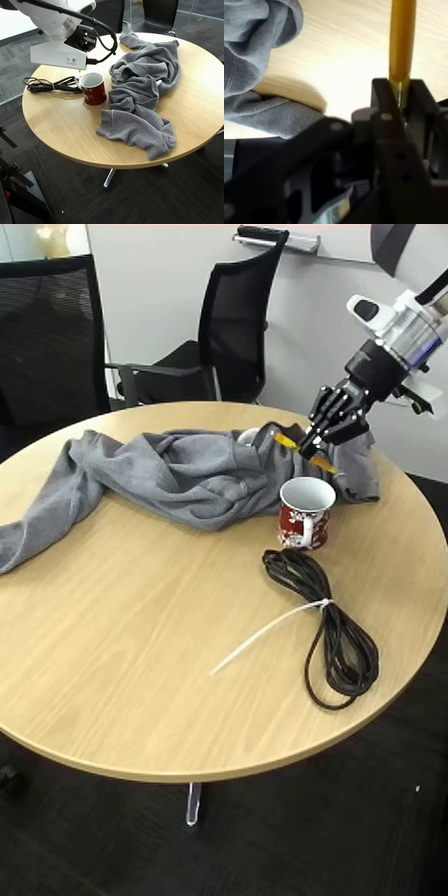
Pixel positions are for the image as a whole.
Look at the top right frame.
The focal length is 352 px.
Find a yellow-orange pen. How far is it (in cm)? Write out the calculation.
Location: (403, 25)
Edges: (390, 23), (415, 25)
Apparent span = √((415 - 390)² + (25 - 23)²) = 25 px
Real span ≈ 1.1 cm
Depth = focal length × real span / apparent span = 352 × 1.1 / 25 = 15.5 cm
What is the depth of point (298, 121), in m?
0.63
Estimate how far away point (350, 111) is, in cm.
71.2
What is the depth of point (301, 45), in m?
0.48
